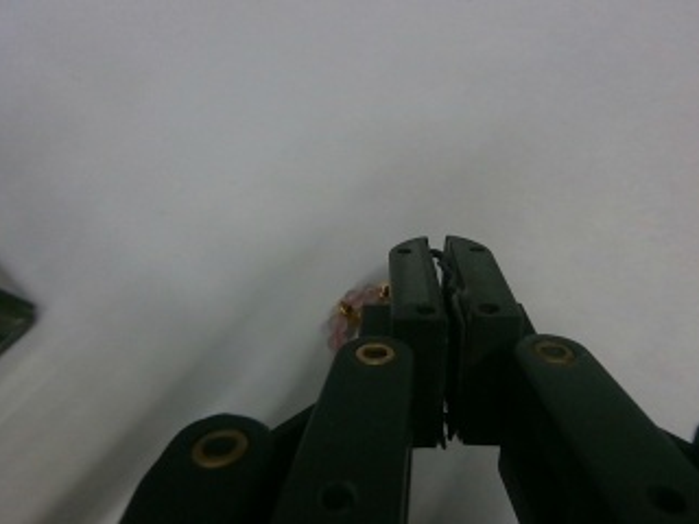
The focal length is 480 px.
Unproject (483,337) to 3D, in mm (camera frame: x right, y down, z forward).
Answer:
(21, 12, 74)

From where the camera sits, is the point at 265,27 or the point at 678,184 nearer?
the point at 678,184

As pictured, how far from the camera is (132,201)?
5.47 inches

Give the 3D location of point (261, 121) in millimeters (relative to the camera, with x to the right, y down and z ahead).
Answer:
(-26, -42, 145)

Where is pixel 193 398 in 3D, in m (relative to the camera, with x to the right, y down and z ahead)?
(-0.036, 0.032, 0.113)

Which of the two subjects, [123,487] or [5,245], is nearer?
[123,487]

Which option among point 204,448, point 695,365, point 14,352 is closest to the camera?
point 204,448

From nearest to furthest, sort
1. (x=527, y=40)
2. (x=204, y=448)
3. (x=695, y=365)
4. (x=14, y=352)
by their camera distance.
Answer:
(x=204, y=448), (x=695, y=365), (x=14, y=352), (x=527, y=40)

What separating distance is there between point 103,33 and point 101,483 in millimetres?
144

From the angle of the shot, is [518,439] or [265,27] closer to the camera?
[518,439]

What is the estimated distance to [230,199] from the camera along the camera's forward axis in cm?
13.5

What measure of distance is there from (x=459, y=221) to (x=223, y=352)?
0.068 meters

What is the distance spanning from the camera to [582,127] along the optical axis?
0.130m

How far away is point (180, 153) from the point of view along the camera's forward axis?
0.472ft

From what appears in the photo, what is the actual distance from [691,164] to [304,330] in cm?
11.2

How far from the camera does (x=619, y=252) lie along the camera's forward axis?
114 millimetres

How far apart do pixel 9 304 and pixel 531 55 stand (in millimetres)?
158

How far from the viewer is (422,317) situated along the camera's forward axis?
7.5cm

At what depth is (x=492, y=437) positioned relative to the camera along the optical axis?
78 millimetres

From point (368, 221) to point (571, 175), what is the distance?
0.057m

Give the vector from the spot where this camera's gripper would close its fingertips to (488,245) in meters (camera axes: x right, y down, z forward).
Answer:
(0.016, -0.012, 0.007)

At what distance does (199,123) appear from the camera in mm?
148

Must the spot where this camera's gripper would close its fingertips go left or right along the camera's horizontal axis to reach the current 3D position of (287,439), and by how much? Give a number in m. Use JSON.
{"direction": "left", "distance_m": 0.028}

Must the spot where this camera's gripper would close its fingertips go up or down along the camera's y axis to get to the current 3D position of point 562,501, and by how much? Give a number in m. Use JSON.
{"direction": "down", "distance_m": 0.021}

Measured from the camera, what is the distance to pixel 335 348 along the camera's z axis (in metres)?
0.114

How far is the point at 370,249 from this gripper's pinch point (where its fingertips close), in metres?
0.021

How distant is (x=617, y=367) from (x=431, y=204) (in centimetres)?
6.0
